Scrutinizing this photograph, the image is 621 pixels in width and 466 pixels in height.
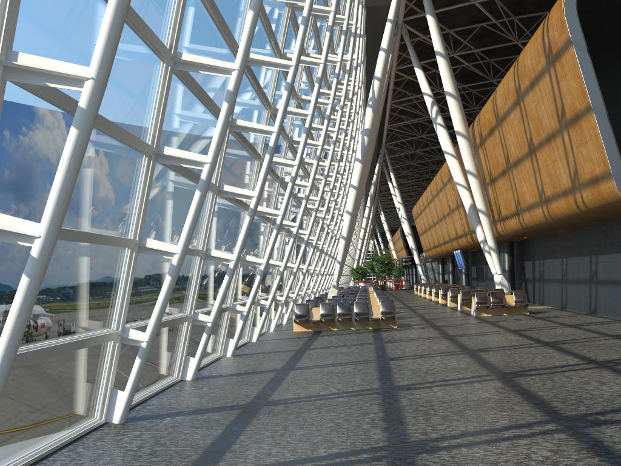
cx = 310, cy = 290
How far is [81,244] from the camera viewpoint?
535 cm

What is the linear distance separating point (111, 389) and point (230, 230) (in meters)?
4.87

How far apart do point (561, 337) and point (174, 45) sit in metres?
10.5

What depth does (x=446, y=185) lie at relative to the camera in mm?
31683

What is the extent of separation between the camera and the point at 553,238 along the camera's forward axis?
21806 millimetres

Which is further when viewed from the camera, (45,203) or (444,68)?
(444,68)

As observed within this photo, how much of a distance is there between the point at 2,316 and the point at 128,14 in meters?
3.08

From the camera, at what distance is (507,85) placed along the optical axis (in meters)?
17.2

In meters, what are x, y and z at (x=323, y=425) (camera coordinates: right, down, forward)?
(0.15, 1.51, 5.99)

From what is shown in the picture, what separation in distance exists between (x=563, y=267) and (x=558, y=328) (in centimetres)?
746

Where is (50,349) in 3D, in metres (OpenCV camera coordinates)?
(-2.45, 0.55, 5.04)

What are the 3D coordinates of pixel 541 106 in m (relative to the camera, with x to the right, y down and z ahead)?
(6.51, -5.19, 15.04)

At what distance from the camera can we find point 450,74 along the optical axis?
21922mm

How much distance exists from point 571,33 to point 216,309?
34.2 ft

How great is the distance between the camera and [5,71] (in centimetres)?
372

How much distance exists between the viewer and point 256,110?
10.7m

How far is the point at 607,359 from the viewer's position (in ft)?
30.7

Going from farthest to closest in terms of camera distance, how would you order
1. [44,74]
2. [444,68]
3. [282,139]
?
1. [444,68]
2. [282,139]
3. [44,74]

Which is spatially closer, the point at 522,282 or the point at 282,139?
the point at 282,139

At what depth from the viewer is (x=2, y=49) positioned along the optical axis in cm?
368

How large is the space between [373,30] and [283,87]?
55.9 feet

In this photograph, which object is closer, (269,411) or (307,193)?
(269,411)

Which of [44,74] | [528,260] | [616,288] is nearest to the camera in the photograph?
[44,74]
